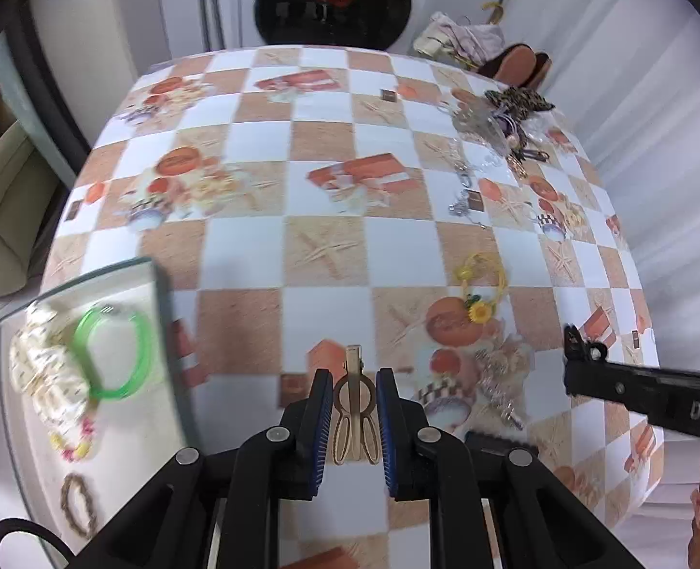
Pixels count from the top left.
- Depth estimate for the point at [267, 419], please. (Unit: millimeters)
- About 187 millimeters.
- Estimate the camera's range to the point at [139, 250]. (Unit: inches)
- About 8.3 inches.
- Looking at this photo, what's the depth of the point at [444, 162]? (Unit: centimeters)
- About 30.3 centimeters.
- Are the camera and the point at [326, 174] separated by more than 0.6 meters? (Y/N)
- N.
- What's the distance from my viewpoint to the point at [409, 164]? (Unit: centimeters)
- About 29.1 centimeters.
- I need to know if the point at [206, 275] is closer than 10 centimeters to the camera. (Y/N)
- N.
